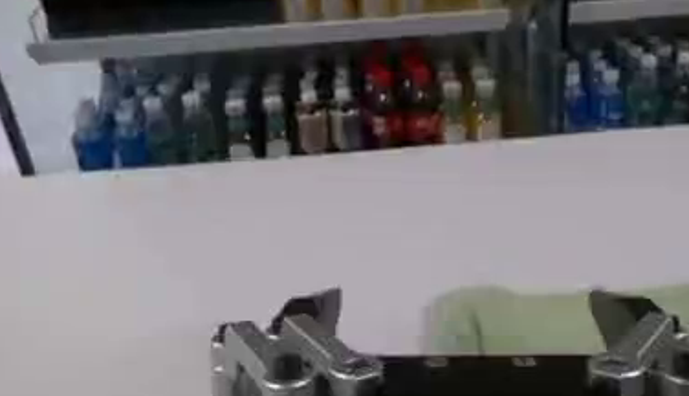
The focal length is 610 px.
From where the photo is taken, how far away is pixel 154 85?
1.34m

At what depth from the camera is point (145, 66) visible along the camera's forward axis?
4.714 ft

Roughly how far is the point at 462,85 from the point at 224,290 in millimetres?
999

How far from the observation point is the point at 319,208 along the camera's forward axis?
439 mm

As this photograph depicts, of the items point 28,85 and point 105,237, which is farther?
point 28,85

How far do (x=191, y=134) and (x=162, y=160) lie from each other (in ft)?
0.26

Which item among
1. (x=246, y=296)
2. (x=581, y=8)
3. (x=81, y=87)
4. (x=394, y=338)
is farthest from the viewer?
(x=81, y=87)

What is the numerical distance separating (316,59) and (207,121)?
313mm

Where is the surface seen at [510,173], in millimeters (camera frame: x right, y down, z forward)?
(127, -19, 450)

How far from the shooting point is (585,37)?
134.7cm

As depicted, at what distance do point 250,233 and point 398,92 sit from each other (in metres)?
0.86

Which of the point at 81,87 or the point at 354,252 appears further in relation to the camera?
the point at 81,87

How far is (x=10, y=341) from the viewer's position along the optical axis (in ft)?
1.18

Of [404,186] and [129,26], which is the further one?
[129,26]

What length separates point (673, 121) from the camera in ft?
4.07

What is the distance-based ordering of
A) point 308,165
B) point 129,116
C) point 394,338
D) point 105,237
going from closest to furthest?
point 394,338, point 105,237, point 308,165, point 129,116

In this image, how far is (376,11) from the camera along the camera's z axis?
3.739ft

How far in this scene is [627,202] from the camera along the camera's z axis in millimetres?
398

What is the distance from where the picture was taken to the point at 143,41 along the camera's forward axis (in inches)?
44.75

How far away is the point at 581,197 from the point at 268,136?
92.0 centimetres

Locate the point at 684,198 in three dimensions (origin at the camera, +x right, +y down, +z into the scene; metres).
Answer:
(0.237, 0.002, 0.394)

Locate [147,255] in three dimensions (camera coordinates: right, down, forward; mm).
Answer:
(-124, 36, 415)

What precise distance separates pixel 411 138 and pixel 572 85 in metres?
0.36
